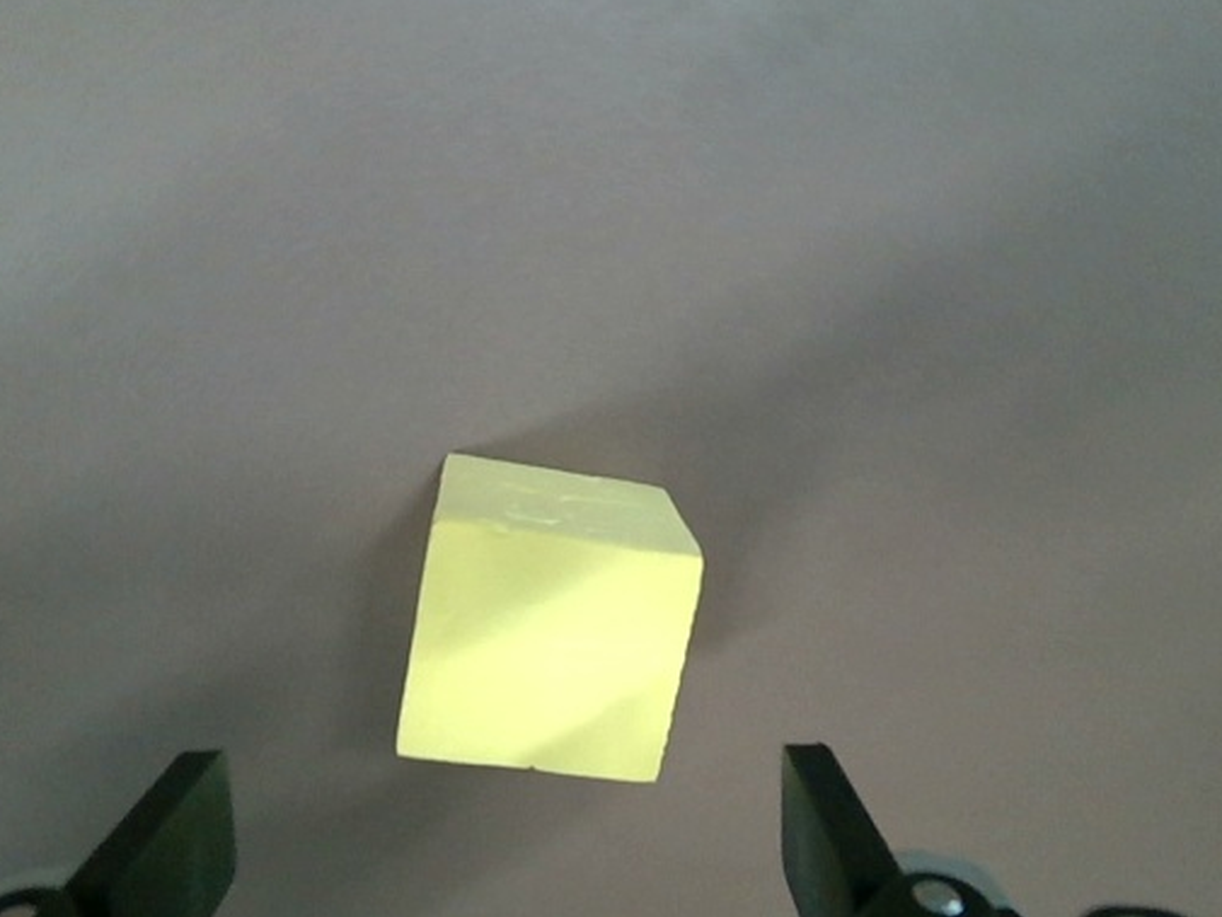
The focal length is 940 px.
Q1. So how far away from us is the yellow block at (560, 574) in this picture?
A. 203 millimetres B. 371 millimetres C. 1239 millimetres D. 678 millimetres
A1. A

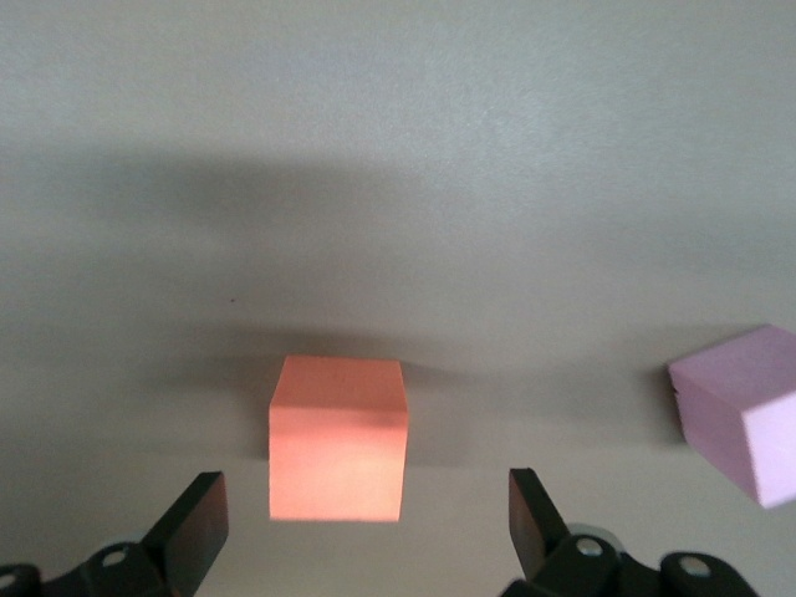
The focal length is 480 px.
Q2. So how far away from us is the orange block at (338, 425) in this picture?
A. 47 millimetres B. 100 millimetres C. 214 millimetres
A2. C

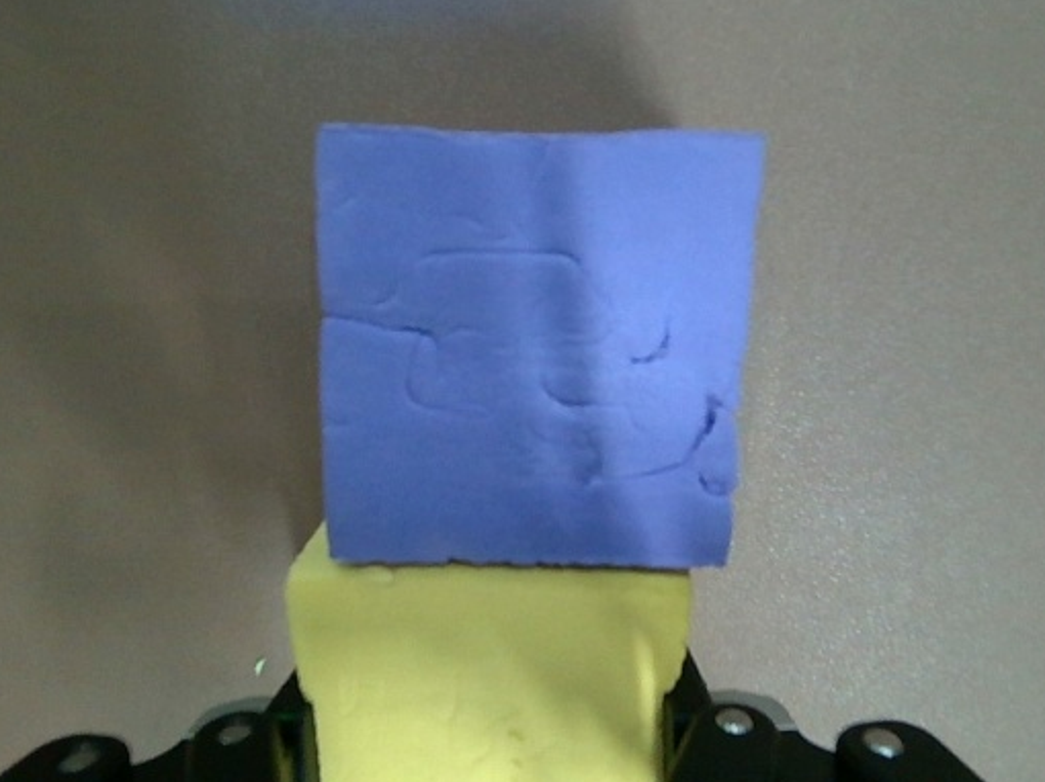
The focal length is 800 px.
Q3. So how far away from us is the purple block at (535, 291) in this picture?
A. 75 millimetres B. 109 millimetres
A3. B

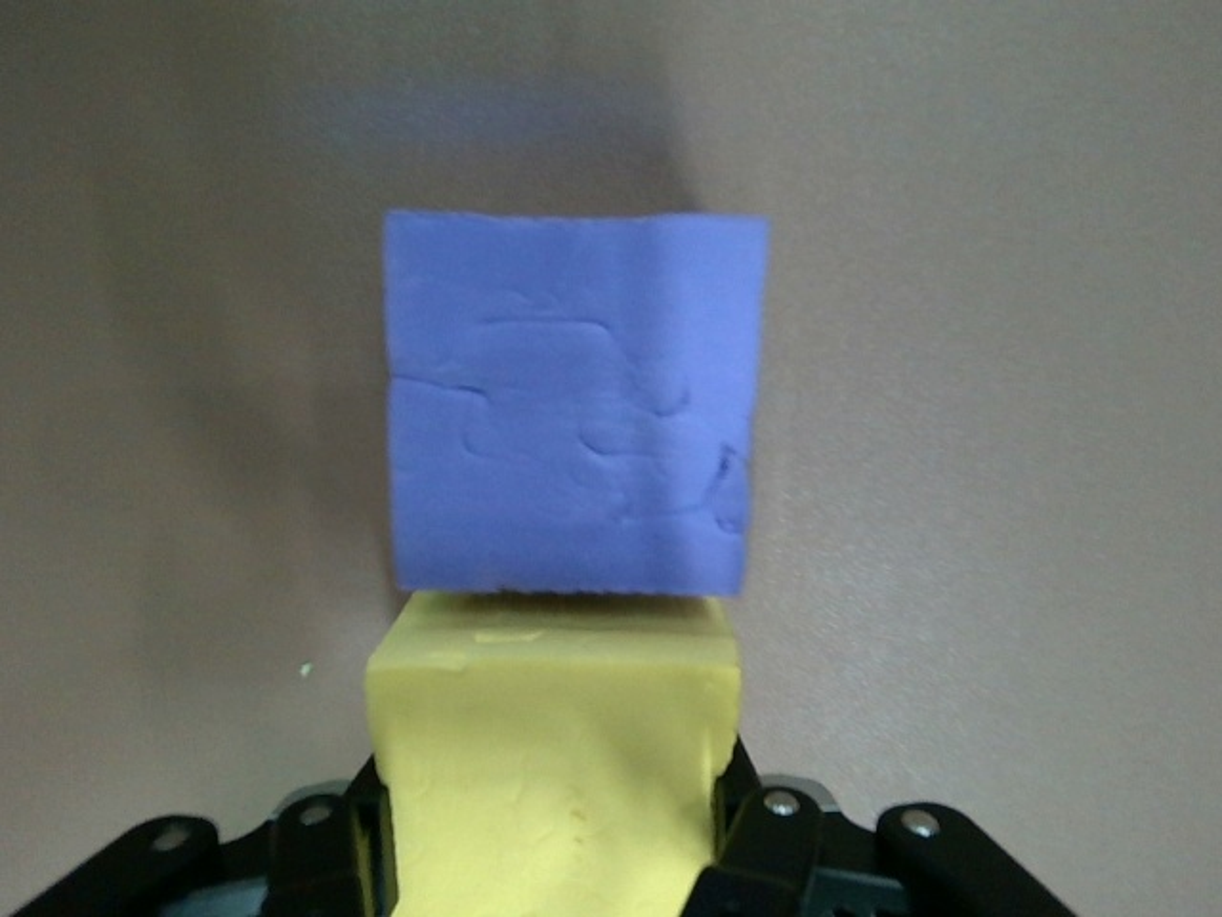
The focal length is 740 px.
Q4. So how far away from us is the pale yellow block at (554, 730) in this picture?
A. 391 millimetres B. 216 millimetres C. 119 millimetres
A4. C

